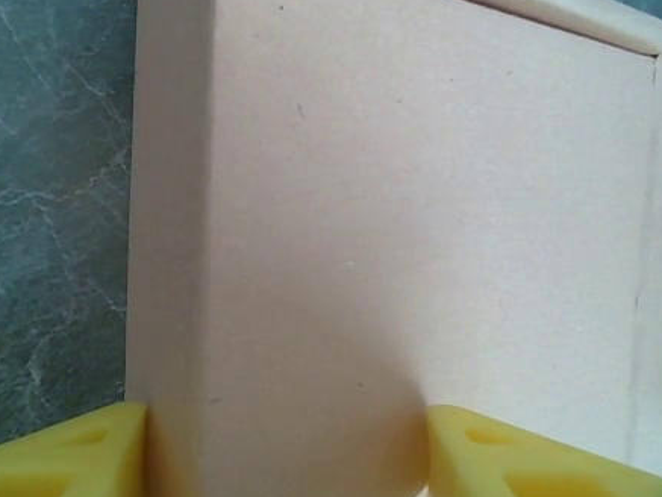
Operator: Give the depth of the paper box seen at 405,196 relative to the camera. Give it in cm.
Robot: 8.9
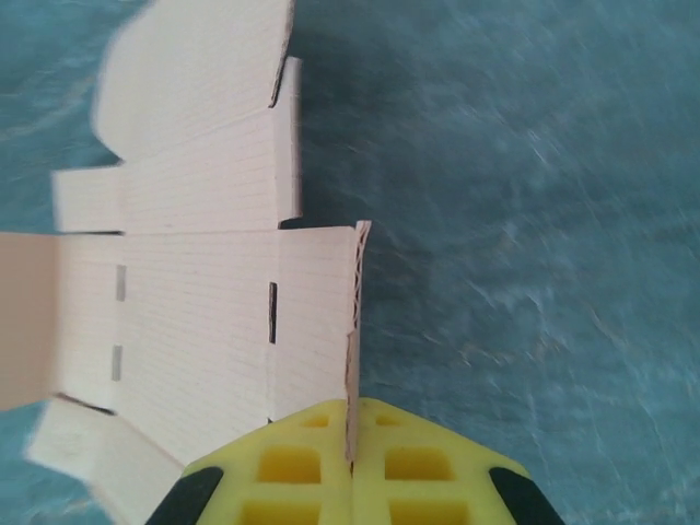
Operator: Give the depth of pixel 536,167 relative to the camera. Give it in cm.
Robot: 19.3
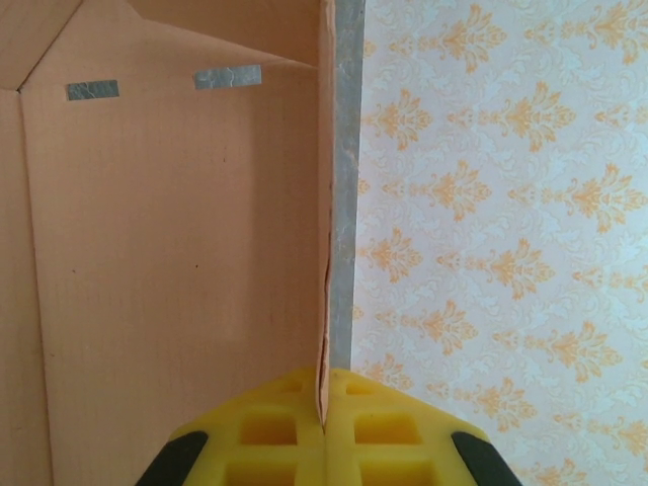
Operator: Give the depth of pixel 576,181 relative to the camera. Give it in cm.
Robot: 35.2
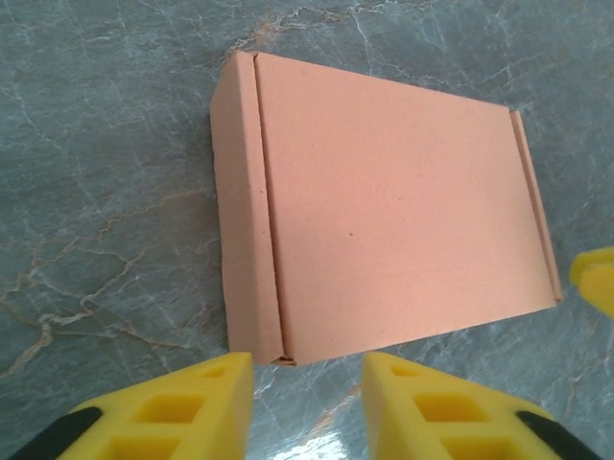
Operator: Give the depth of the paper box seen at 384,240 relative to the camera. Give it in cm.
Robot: 13.4
